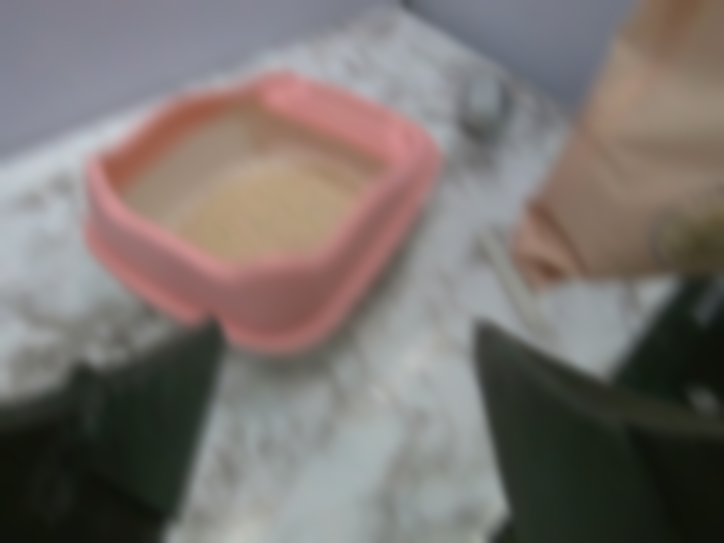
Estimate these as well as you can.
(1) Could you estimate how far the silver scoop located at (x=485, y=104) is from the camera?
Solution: approximately 693 mm
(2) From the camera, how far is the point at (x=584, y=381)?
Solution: approximately 93 mm
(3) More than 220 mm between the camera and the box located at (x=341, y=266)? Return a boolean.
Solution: true
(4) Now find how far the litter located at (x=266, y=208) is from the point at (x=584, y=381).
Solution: approximately 498 mm
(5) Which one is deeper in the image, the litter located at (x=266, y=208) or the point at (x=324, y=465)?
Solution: the litter located at (x=266, y=208)
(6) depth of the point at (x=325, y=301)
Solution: approximately 387 mm
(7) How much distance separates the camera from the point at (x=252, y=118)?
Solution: approximately 576 mm
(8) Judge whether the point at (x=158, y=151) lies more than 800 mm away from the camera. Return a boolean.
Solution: false
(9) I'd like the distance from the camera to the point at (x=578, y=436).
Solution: approximately 77 mm
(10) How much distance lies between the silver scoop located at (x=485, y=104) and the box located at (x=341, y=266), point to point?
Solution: approximately 455 mm
